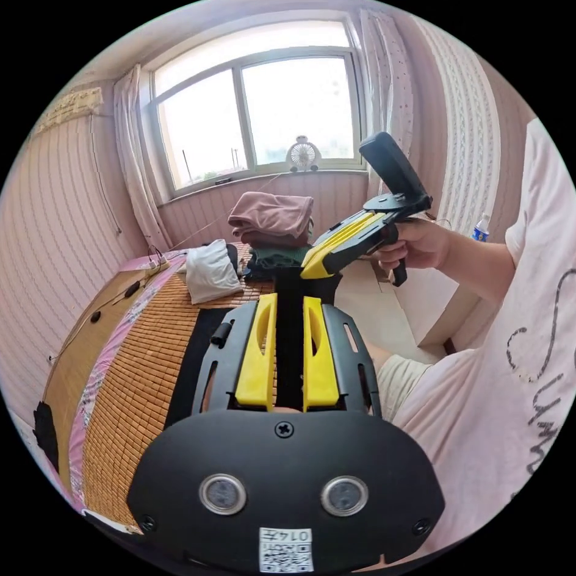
* **farther from viewpoint point x=323, y=402 vs point x=268, y=149:** point x=268, y=149
* **estimated depth of point x=412, y=305:** 103 cm
* **point x=166, y=235 vs point x=377, y=321 farther:** point x=166, y=235
* **closer one (point x=291, y=151, point x=444, y=324):** point x=444, y=324
